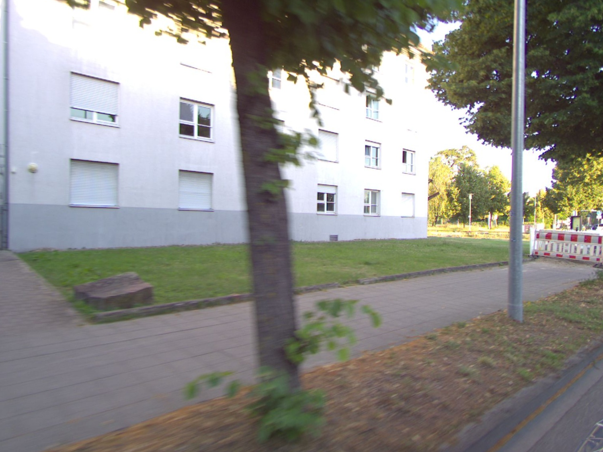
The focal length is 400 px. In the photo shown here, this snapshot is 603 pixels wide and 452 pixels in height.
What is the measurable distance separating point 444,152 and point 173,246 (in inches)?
2394

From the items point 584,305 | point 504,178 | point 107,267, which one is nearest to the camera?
point 584,305

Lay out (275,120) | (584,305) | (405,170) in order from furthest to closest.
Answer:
(405,170) → (584,305) → (275,120)

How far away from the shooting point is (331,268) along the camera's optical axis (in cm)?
984

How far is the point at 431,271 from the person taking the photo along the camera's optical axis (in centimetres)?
1031

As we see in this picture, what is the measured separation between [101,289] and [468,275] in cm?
844

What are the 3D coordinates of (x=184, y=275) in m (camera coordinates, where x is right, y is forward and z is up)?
(-2.41, 8.16, -0.98)

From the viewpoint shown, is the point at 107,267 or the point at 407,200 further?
the point at 407,200

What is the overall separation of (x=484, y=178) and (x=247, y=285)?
59891 mm

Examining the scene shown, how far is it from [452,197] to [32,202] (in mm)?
58911

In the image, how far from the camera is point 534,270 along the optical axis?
11.8m

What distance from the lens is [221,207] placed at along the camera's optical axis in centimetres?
1646

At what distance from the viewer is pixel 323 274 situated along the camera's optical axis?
8.91 meters

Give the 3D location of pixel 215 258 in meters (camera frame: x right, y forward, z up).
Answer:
(-2.44, 11.25, -0.89)

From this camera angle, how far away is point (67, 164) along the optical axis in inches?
497

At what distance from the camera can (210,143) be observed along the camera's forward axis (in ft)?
52.6

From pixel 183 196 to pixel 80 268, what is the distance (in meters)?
7.10

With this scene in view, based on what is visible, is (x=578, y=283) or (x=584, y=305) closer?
(x=584, y=305)

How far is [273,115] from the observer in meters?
2.67

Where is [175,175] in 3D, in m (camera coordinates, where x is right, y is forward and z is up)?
(-4.79, 15.08, 1.86)

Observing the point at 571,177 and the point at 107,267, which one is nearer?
the point at 107,267

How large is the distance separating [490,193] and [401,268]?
182 ft

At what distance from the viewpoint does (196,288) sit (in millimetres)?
7008
